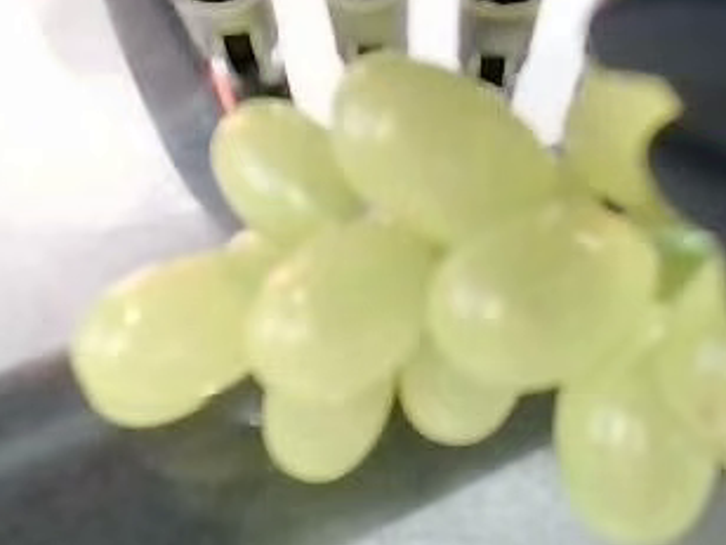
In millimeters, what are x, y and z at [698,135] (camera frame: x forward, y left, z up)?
(60, -28, 12)

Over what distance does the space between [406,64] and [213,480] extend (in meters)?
0.088

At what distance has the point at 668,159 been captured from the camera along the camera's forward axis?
62mm

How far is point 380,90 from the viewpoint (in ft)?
0.346

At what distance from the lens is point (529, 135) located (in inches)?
4.27

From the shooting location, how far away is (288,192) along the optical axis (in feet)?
0.394

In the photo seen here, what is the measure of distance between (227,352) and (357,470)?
0.114ft

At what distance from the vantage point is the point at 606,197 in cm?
10.5

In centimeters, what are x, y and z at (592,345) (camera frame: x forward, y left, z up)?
(9.8, -3.2, -1.0)

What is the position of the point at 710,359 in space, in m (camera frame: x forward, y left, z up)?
(0.091, -0.045, -0.011)

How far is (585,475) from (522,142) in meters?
0.051

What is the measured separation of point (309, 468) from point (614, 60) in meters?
0.088

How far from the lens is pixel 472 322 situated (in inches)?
3.83

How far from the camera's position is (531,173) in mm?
105

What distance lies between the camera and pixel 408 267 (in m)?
0.110

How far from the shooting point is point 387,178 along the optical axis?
10.6cm

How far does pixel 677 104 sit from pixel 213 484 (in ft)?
0.381

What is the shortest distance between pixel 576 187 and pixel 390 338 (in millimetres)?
36
